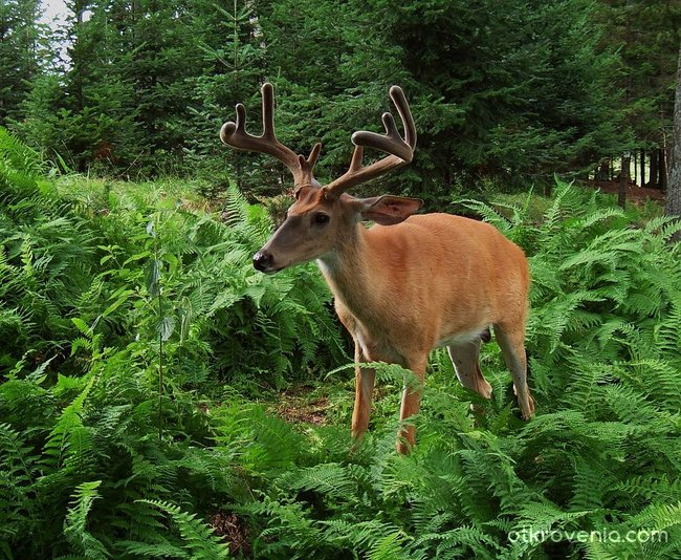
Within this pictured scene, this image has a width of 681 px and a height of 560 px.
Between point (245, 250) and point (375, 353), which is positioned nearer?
point (375, 353)

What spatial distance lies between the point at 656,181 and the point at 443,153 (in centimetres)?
2470

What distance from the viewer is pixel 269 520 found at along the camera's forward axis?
3338mm

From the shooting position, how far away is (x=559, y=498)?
3631mm

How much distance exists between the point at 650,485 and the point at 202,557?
7.50 ft

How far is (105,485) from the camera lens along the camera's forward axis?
11.0 ft

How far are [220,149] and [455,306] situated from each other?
6206 millimetres

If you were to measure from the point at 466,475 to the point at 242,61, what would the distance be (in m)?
7.62

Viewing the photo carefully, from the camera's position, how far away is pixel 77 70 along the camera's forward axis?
13.1m

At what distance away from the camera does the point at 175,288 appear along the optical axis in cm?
580

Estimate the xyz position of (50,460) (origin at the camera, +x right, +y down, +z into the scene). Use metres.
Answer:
(-1.42, 0.88, 3.31)

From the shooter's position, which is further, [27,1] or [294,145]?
[27,1]

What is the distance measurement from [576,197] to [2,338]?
21.6ft

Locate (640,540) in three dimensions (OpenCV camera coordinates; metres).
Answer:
(1.31, 1.14, 2.95)

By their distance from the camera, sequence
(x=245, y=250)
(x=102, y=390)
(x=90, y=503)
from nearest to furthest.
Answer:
(x=90, y=503) < (x=102, y=390) < (x=245, y=250)

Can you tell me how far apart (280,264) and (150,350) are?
1.14 meters

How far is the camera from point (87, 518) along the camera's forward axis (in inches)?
127

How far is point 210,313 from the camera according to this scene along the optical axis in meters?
5.48

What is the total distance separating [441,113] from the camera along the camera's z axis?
821cm

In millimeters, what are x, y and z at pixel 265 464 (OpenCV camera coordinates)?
(-417, 1024, 3768)

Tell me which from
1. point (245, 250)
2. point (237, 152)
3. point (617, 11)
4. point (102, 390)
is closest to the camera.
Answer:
point (102, 390)

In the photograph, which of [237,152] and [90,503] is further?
[237,152]

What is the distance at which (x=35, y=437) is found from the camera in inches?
140
